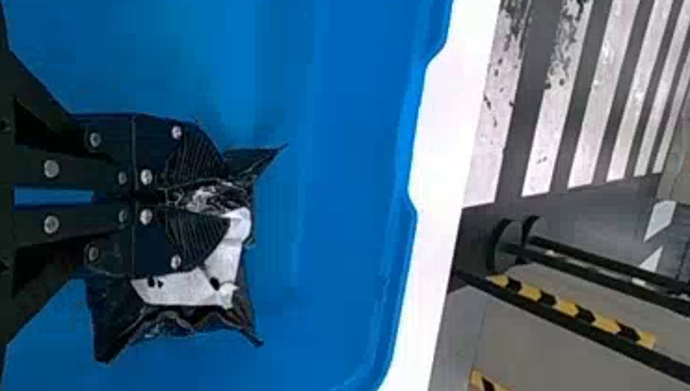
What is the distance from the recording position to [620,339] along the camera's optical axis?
1214mm

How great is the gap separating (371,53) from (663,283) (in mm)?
2251

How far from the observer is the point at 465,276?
1.587 meters

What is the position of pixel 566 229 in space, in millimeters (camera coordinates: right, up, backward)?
(1691, -263, -3032)

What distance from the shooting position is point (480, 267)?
220.1cm

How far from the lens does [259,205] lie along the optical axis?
25.1 cm

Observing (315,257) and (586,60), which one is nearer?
(315,257)

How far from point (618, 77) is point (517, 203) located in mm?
1532

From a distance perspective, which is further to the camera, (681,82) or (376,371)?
(681,82)

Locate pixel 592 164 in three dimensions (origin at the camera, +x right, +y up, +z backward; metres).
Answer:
(1.908, 0.238, -3.053)

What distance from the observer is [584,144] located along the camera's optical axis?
9.297 feet

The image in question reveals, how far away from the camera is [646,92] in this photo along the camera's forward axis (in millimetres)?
3574

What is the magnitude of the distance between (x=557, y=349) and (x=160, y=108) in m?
2.358

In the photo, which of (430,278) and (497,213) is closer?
(430,278)

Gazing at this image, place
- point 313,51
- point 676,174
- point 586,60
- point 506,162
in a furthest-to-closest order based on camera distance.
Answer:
point 676,174 → point 586,60 → point 506,162 → point 313,51

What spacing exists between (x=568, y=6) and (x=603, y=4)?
535 millimetres

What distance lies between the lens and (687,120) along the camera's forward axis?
513.9 centimetres

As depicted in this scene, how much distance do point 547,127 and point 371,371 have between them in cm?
244.3

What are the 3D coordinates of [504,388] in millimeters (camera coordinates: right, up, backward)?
(922, -1112, -2288)

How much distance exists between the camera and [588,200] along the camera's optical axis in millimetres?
3220

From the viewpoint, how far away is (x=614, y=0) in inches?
99.58

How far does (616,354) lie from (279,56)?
2253mm

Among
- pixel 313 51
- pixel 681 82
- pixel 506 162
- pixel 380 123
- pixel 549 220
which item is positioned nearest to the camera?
pixel 380 123
